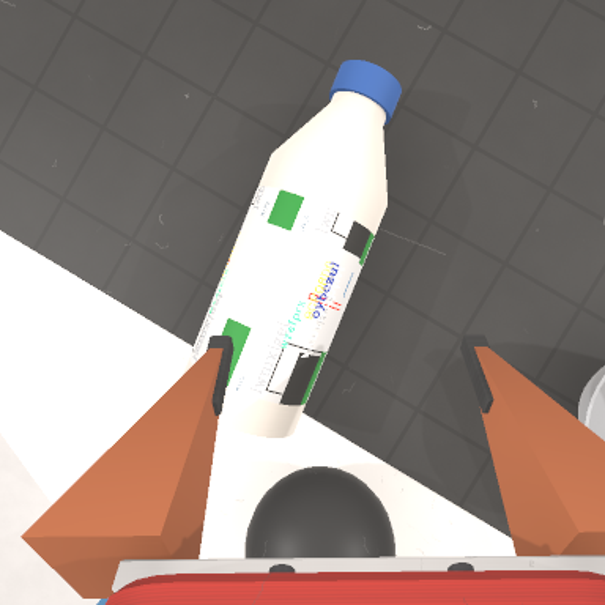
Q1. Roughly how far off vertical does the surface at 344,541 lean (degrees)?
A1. 53

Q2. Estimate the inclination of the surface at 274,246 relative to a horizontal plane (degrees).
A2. 14

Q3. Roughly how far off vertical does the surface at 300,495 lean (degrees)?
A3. 25

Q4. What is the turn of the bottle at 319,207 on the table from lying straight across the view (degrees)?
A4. 68

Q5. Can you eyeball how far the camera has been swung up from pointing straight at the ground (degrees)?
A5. 5

